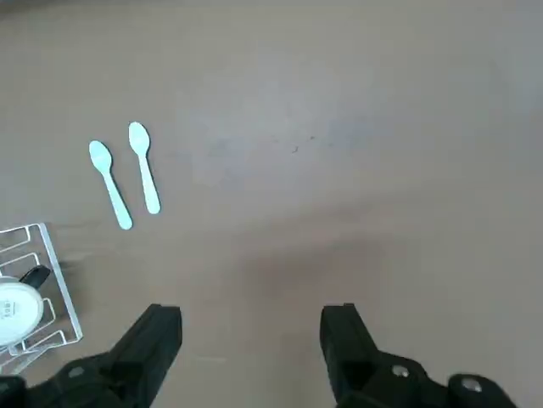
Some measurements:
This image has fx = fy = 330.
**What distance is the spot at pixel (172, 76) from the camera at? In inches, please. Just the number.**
21.4

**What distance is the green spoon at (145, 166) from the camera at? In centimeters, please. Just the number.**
56.2

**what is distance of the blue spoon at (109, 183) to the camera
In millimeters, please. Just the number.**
566

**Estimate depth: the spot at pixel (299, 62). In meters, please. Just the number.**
0.535

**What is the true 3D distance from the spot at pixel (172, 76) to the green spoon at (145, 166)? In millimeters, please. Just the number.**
156

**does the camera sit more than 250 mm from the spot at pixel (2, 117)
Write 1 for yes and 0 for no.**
1

